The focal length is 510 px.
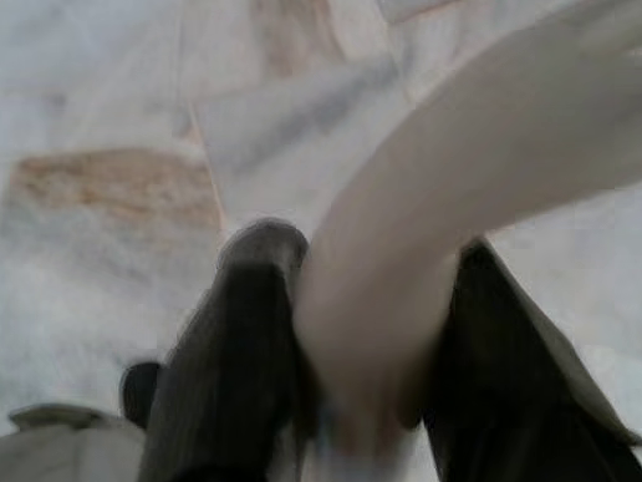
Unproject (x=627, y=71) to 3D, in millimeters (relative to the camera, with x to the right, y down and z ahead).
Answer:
(44, -24, 74)

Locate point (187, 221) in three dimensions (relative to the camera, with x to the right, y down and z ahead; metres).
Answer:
(-0.186, -0.027, 0.689)

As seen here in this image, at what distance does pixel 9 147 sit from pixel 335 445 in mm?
774

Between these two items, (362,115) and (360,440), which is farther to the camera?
(362,115)

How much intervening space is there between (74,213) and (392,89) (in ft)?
1.63

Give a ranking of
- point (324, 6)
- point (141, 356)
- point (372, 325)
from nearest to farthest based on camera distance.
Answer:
point (372, 325), point (141, 356), point (324, 6)

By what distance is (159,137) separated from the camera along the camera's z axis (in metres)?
0.71

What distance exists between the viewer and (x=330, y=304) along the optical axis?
6.2 cm

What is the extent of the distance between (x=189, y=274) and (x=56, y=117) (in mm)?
301

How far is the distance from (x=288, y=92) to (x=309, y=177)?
0.14 m

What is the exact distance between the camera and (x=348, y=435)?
2.75 inches

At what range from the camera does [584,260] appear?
0.76 metres

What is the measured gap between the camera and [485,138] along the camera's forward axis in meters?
0.08

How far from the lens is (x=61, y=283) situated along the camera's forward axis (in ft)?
2.14

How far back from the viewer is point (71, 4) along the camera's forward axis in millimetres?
752

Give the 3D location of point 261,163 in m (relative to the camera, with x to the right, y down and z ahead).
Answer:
(-0.085, -0.110, 0.720)

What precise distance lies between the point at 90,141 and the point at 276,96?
0.28 meters

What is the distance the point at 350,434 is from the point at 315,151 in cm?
68.3

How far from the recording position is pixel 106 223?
26.59 inches

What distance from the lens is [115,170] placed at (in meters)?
0.69

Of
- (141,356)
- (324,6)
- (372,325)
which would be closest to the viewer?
(372,325)

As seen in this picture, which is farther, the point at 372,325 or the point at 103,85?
the point at 103,85

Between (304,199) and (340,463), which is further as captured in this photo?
(304,199)
